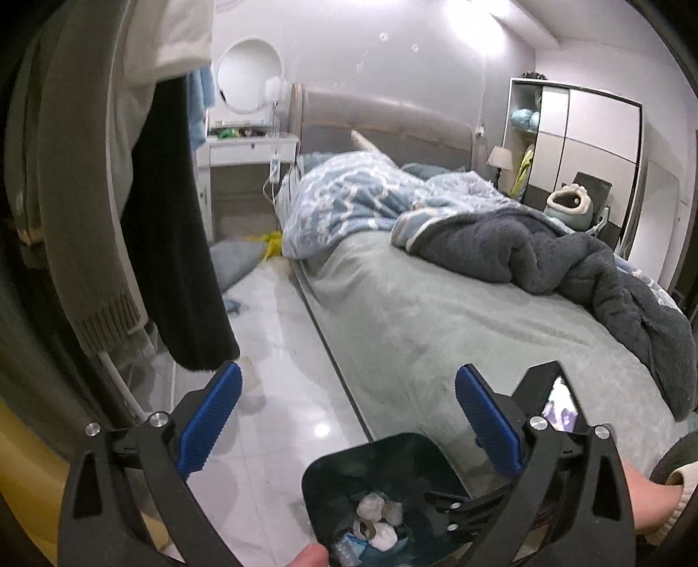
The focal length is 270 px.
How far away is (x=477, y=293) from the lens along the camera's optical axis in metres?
0.465

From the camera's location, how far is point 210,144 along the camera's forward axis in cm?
112.6

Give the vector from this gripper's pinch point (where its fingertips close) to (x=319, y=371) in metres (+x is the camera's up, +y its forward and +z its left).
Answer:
(-0.232, 0.702, 0.087)

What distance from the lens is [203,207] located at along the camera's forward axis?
1291 millimetres

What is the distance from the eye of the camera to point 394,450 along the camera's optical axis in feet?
1.276

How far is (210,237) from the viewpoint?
1399 mm

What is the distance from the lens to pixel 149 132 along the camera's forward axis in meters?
0.239

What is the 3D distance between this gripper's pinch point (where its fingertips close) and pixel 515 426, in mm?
86

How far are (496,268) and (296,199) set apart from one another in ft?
2.710

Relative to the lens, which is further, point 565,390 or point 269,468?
point 269,468

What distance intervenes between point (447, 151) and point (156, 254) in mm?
2131

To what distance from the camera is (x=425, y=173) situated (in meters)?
1.656

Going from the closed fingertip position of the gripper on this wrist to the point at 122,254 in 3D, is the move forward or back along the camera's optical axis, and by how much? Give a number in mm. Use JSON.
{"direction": "forward", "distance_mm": 100}

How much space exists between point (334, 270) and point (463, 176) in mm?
1478

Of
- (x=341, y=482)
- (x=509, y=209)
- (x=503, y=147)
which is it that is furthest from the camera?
(x=503, y=147)

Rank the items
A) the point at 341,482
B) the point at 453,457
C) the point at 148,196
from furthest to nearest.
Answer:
the point at 341,482, the point at 453,457, the point at 148,196

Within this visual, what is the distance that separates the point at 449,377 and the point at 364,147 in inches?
51.41

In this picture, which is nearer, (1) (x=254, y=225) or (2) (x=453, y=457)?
(2) (x=453, y=457)

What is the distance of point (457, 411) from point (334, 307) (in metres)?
0.489

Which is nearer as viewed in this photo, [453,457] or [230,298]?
[453,457]

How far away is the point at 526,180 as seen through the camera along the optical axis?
212.0cm

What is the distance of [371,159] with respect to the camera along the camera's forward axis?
1110 millimetres

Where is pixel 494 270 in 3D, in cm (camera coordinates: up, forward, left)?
(3.8, 48.8, -30.1)

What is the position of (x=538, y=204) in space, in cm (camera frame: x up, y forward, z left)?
(81.6, 200.4, -184.4)

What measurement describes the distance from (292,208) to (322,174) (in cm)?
19.2

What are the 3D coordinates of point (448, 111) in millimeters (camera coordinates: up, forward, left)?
(1522, 1800, -872)

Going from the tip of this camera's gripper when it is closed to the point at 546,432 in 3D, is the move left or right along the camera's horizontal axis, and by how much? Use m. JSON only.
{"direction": "right", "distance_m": 0.062}
